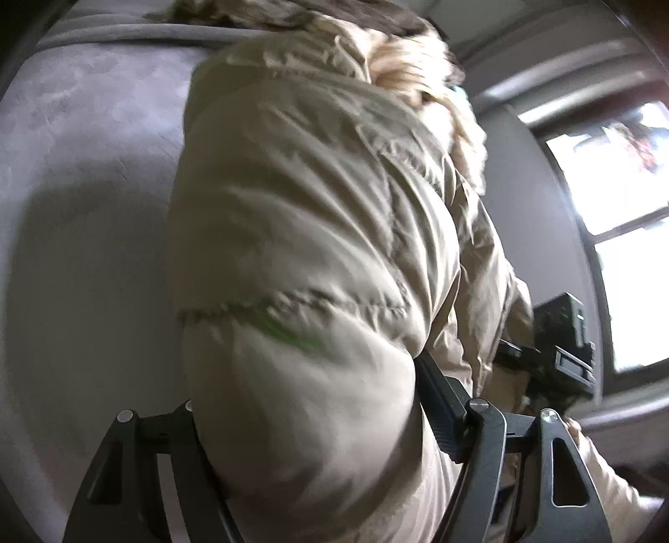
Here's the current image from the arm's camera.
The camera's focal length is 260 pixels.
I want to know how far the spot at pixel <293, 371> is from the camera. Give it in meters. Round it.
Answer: 0.07m
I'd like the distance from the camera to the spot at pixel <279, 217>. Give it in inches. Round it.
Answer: 3in
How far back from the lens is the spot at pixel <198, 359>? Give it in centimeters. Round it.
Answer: 7cm
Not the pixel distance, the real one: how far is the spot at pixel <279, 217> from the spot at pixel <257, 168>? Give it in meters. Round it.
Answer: 0.02m
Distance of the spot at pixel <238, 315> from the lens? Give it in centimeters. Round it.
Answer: 7cm
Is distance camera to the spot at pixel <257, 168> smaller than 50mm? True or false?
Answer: false
